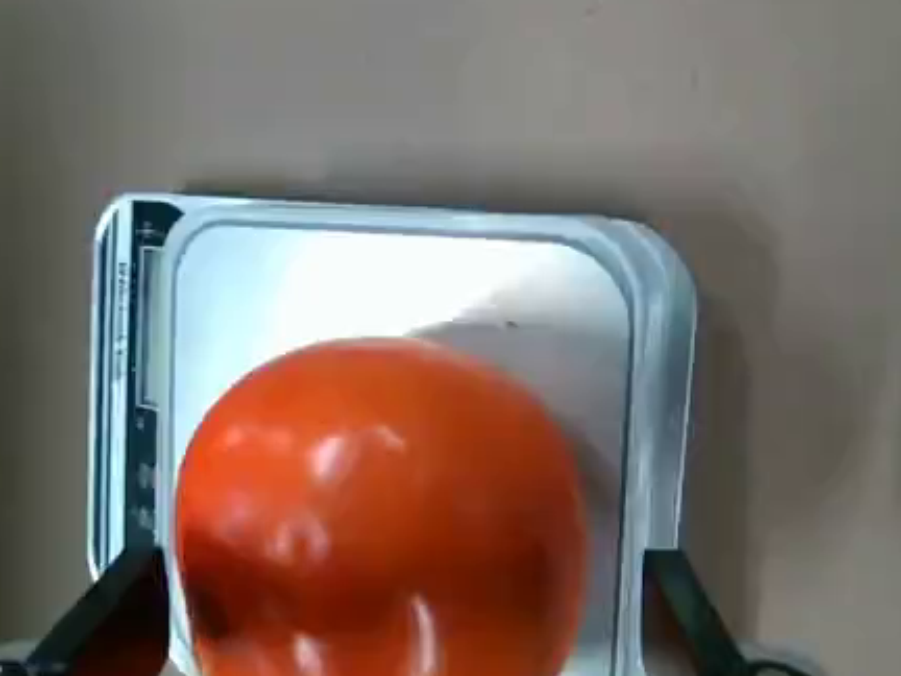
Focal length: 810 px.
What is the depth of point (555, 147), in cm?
22.0
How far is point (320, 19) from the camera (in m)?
0.255
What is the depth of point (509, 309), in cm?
18.9
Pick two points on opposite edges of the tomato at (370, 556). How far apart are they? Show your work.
Actual span ~ 7.8 cm
Opposite edges: (178, 556), (585, 556)
Span in pixels = 585 - 178 = 407 px
